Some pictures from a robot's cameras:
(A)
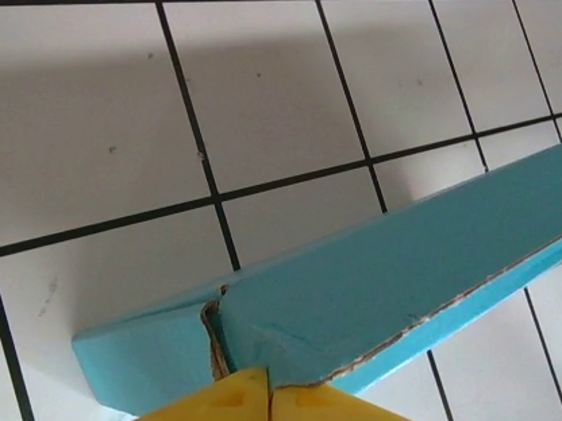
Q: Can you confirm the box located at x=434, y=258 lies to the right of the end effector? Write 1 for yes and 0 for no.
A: 1
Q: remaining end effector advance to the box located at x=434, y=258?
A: That'd be 2.8 cm.
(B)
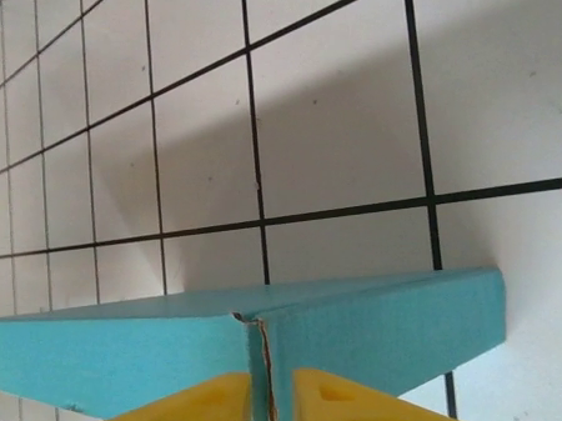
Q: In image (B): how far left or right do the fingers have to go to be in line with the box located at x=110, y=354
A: I'd say 4.3 cm left.
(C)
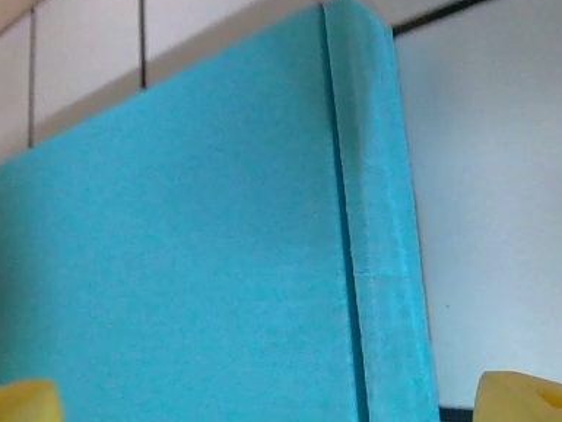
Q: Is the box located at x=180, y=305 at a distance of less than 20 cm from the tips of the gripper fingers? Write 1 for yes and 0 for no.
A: 1
